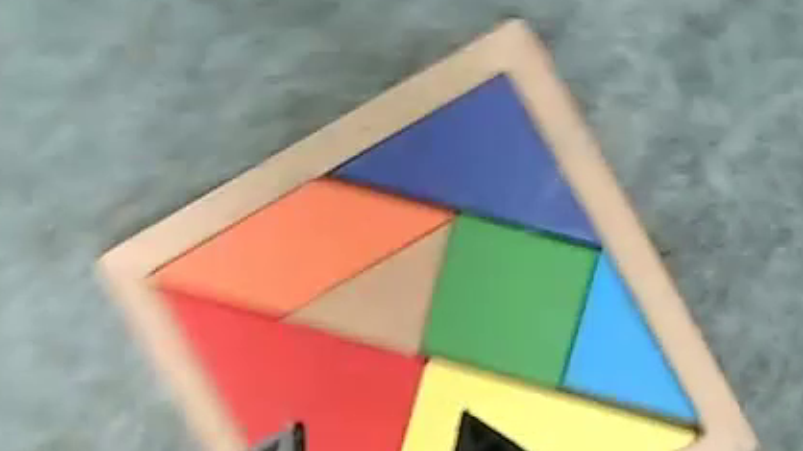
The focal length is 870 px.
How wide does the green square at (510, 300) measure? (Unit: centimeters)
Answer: ~3.7 centimeters
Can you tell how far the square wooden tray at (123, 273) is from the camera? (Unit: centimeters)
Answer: ~21.6 centimeters
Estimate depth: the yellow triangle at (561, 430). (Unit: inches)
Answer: ~8.4 inches
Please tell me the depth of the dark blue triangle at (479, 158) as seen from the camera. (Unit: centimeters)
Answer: ~21.3 centimeters
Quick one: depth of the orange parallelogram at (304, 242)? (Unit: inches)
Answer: ~8.4 inches
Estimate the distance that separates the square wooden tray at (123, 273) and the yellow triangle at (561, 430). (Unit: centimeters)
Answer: ~11.6 centimeters
